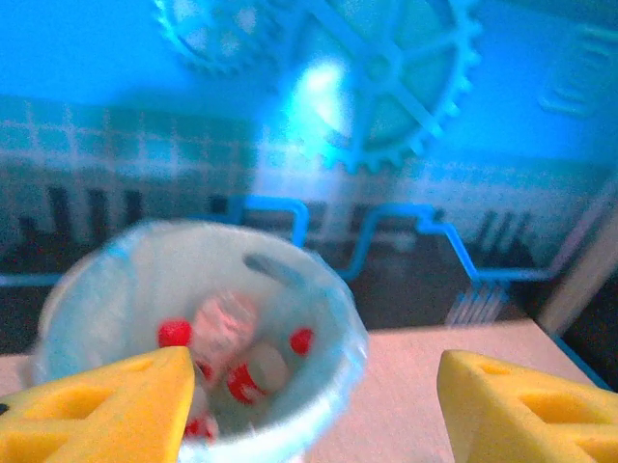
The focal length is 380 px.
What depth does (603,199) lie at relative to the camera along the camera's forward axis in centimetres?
72.1

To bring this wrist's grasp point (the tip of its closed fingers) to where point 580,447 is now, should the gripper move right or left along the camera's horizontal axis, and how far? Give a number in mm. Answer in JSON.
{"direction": "right", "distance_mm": 39}

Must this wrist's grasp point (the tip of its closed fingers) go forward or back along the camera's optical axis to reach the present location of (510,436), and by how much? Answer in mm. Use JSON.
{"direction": "back", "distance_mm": 33}

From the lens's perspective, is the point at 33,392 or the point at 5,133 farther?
the point at 5,133

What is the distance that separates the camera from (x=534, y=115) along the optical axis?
0.575 metres

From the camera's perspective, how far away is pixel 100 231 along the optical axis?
0.501 m

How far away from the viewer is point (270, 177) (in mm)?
523

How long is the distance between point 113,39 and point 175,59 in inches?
2.45

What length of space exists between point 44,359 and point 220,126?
31.4cm

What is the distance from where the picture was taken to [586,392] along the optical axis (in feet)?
0.220

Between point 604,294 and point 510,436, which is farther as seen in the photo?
point 604,294

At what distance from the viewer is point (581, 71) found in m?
0.552

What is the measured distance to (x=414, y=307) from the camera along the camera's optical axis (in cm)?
75.8

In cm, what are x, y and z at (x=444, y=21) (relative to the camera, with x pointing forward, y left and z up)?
(46.6, -17.0, 26.2)

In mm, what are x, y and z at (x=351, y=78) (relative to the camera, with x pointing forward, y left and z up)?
(476, -53, 194)

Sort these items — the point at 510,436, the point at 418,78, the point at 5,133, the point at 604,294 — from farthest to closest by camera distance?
the point at 604,294 > the point at 418,78 > the point at 5,133 > the point at 510,436

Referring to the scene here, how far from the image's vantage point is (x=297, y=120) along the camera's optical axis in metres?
0.489

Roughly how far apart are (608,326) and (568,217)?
0.871ft

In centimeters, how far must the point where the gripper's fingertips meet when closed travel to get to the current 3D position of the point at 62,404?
5.3

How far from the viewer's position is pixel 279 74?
17.80 inches

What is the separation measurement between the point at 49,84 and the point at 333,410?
0.430 metres

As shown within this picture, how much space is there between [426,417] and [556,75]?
22.46 inches

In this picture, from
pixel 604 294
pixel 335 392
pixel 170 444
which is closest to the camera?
pixel 170 444

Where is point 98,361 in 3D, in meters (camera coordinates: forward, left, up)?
(0.331, 0.187, -0.116)

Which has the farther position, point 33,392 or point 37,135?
point 37,135

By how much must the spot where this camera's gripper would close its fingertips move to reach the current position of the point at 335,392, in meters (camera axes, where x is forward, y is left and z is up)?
(0.193, -0.019, -0.089)

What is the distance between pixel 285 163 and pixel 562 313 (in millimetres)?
758
